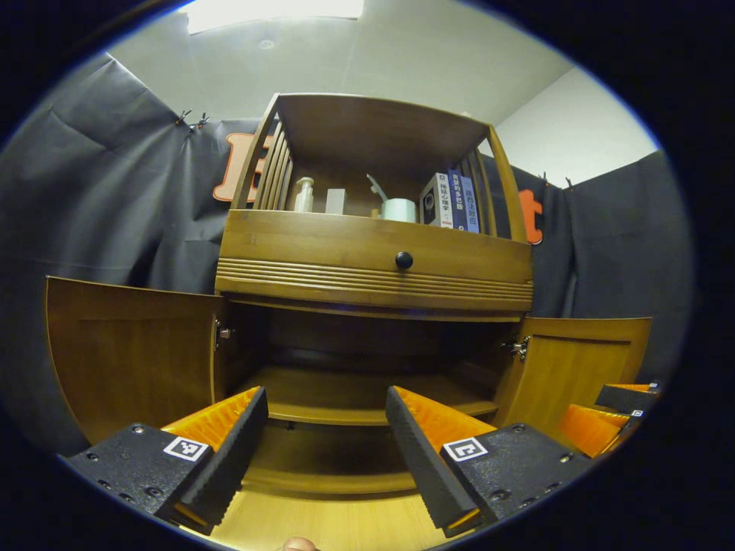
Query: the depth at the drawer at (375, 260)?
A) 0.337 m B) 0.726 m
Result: A) 0.337 m
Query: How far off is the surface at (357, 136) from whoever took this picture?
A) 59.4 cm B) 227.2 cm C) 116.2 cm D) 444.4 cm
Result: A) 59.4 cm
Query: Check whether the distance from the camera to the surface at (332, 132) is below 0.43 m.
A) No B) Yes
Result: A) No
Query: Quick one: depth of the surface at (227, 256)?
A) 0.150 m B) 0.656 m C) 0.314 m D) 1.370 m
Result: C) 0.314 m
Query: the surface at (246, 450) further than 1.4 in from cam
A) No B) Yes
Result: B) Yes
